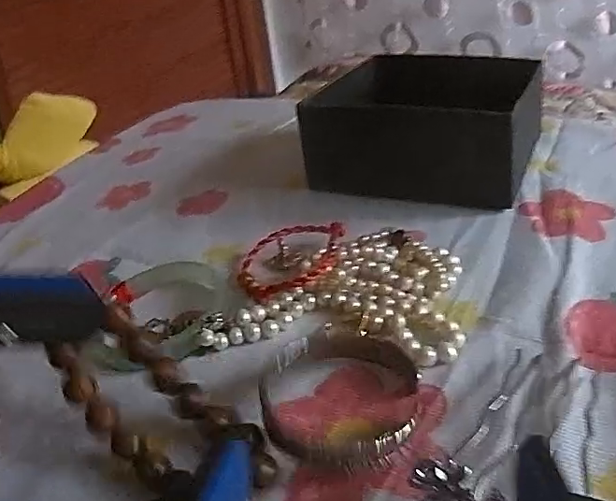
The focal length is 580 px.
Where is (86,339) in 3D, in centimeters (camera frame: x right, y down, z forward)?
(-7.8, 2.9, 18.9)

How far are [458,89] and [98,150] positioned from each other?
1.104 feet

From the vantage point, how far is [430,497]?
0.505 ft

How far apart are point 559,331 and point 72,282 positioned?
0.191 meters

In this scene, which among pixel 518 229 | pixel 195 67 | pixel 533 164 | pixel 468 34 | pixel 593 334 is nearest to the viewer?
pixel 593 334

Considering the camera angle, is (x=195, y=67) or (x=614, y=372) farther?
(x=195, y=67)

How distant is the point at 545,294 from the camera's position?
9.36 inches

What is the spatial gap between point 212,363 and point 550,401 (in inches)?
5.39

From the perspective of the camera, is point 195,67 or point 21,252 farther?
point 195,67

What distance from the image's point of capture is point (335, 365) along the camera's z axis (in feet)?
0.734

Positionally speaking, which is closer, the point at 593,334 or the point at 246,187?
the point at 593,334

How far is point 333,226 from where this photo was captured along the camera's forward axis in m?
0.295

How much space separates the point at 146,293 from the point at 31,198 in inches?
9.27

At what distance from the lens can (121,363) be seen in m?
0.248

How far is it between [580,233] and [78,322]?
0.780 ft

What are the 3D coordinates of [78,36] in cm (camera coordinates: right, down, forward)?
(-45.4, -41.8, 100.5)

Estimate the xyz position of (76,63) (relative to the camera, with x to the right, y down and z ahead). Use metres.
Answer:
(-0.454, -0.366, 1.013)

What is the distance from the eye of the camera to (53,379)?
247 millimetres

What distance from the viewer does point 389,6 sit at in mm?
2121

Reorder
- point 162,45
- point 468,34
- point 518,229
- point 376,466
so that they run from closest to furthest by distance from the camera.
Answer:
point 376,466
point 518,229
point 162,45
point 468,34

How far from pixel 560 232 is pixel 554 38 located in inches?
76.11

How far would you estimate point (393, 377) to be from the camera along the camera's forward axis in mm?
214

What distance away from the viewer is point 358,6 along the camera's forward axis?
85.85 inches
